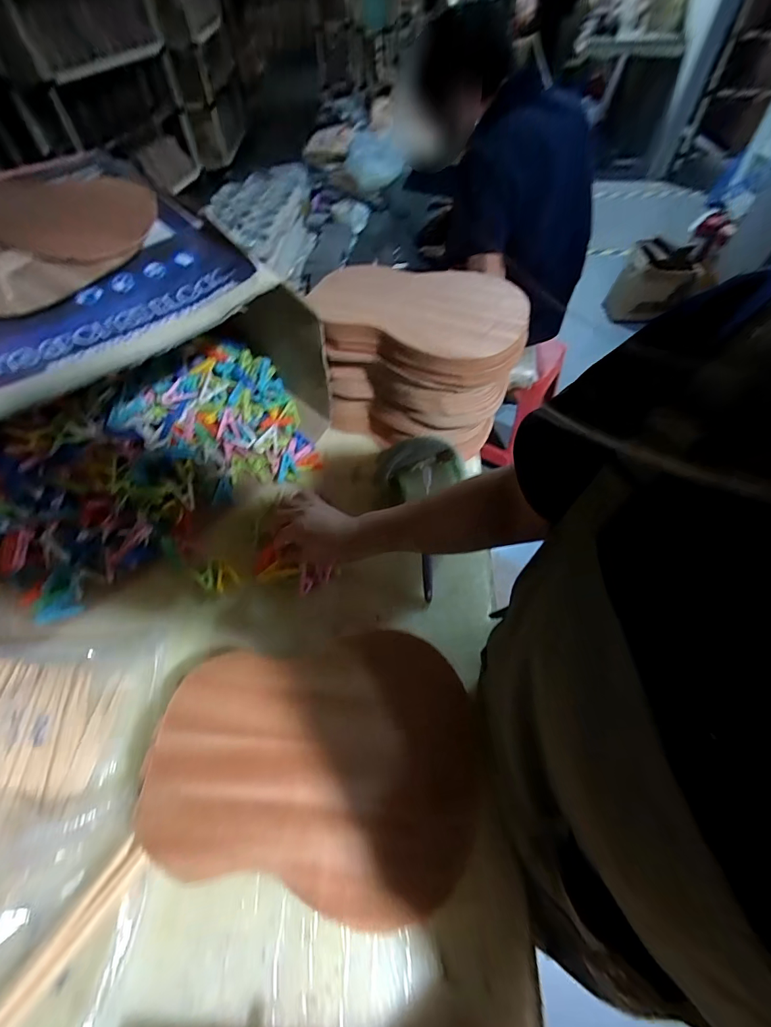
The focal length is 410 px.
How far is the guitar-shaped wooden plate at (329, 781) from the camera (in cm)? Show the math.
Edge pixels: (140, 781), (479, 781)
True size ≈ 34.1 cm
Apparent size = 479 - 140 = 339 px
Distance = focal length · true size / apparent size = 410 · 34.1 / 339 = 41.2 cm
